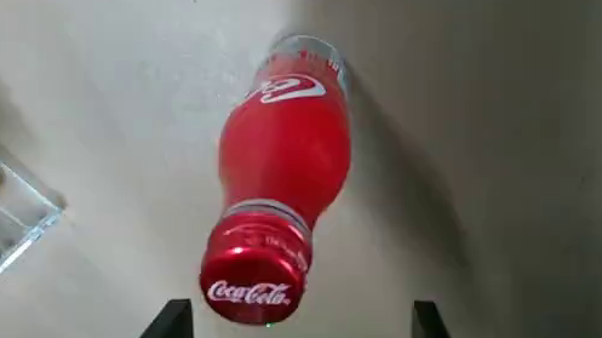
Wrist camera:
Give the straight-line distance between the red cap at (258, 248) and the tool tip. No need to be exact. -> Distance is 5cm.
